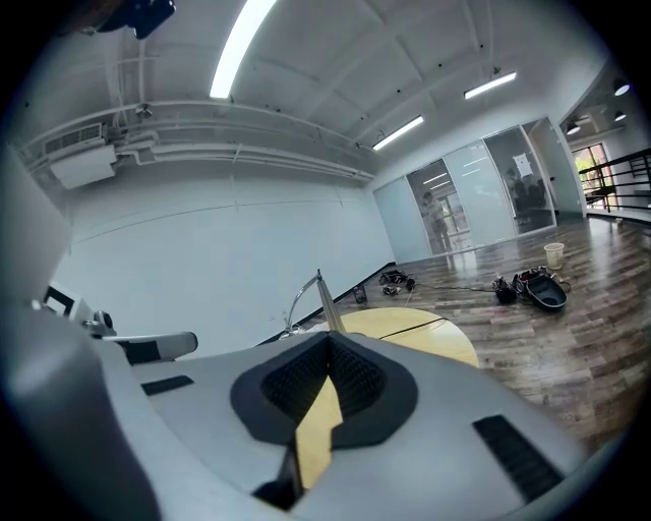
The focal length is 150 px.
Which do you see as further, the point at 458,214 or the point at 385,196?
the point at 385,196

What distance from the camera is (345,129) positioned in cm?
316.7

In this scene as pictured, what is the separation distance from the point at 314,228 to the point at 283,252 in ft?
2.920

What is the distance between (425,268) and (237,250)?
145.69 inches

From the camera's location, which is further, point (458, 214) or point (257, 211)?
point (458, 214)

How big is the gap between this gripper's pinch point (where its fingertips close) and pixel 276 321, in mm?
2426

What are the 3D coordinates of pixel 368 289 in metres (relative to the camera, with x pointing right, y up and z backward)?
(0.861, -0.650, -3.101)

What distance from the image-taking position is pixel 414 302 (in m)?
1.877

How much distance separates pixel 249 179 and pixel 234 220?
86.6 cm

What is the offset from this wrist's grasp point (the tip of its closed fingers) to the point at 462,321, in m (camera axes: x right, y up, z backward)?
(1.319, -0.558, -1.039)

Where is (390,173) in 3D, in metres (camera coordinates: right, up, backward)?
(1.798, 2.436, -3.898)

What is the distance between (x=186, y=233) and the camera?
1.677 m

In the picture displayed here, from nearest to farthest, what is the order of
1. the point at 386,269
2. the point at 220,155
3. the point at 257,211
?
1. the point at 220,155
2. the point at 257,211
3. the point at 386,269

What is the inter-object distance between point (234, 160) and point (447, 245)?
4.858 metres

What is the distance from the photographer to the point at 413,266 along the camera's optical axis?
11.975ft

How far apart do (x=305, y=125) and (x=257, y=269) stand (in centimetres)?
314.2

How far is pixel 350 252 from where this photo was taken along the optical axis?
354.5cm

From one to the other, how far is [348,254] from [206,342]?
306.5 centimetres

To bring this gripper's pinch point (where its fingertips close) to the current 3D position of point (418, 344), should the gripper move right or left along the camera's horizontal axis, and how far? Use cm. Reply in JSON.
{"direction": "right", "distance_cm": 23.7}

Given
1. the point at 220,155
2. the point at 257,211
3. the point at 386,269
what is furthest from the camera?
the point at 386,269

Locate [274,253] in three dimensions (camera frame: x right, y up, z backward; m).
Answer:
(-0.875, 0.073, -2.440)

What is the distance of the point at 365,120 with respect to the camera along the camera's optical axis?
292.0 cm

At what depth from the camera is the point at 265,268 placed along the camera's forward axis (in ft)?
7.565

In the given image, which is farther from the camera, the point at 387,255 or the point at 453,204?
the point at 387,255

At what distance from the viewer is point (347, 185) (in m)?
4.110

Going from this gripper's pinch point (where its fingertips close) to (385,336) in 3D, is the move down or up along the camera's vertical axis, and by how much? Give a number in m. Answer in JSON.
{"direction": "down", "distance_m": 0.178}

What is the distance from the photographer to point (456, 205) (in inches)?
116.49
